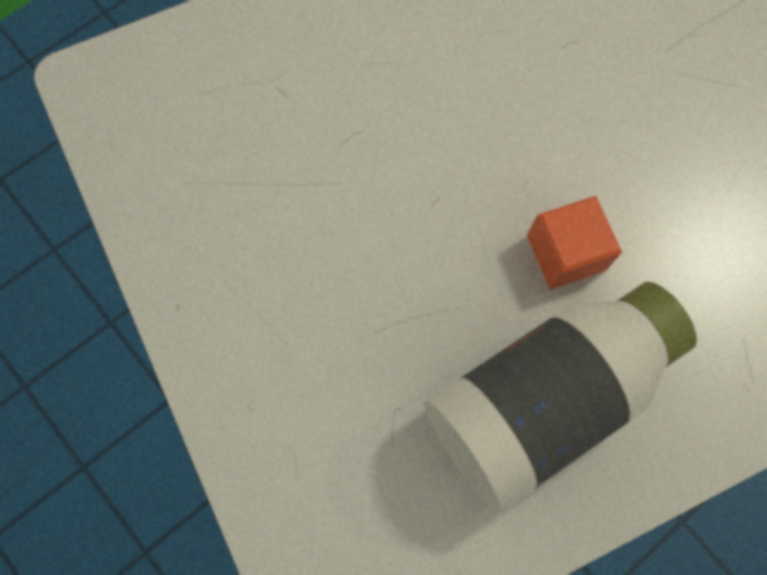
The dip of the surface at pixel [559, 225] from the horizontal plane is 0 degrees.
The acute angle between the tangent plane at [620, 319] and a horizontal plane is 36 degrees.
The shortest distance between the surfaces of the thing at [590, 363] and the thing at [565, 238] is 13 mm.
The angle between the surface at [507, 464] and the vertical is 61 degrees.
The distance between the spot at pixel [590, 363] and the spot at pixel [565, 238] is 57 mm.
